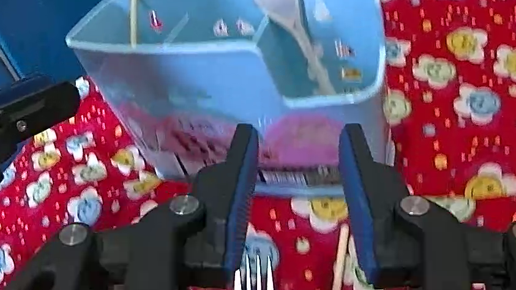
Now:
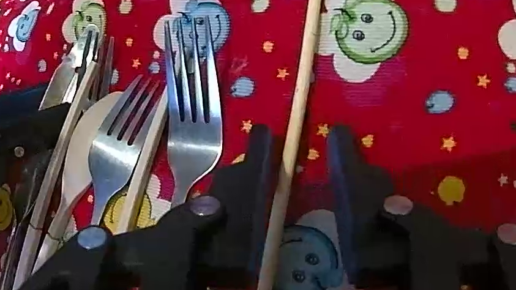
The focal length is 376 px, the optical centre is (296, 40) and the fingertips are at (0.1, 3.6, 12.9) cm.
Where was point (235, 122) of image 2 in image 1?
out of view
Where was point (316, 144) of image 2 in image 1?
out of view
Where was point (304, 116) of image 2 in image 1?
out of view
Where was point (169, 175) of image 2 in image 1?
out of view
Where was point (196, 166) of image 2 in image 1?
out of view
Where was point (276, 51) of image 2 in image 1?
[314, 279]
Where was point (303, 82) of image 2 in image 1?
out of view
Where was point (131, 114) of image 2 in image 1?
out of view
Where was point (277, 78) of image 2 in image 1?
out of view
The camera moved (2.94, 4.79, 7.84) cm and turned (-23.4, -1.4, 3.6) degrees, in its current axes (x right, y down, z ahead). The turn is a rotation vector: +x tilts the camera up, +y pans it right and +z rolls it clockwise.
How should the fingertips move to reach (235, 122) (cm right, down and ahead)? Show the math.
Match in image 1: out of view, so can't triangulate
Depth by eye ≈ 13.9 cm
Right of the camera = (x - centre x) · depth / focal length = (235 - 296) · 13.9 / 376 = -2.3 cm
Down from the camera = (y - centre y) · depth / focal length = (122 - 40) · 13.9 / 376 = 3.0 cm
From the fingertips = (right, down, depth) - fingertips = (-2.3, 3.0, 13.9) - (0.1, 3.6, 12.9) = (-2.4, -0.6, 1.0) cm
Between the fingers? maybe
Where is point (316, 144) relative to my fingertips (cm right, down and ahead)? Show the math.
Match in image 1: out of view, so can't triangulate
Depth by eye ≈ 12.5 cm
Right of the camera = (x - centre x) · depth / focal length = (316 - 296) · 12.5 / 376 = 0.7 cm
Down from the camera = (y - centre y) · depth / focal length = (144 - 40) · 12.5 / 376 = 3.5 cm
From the fingertips = (right, down, depth) - fingertips = (0.7, 3.5, 12.5) - (0.1, 3.6, 12.9) = (0.6, -0.1, -0.4) cm
Between the fingers? yes
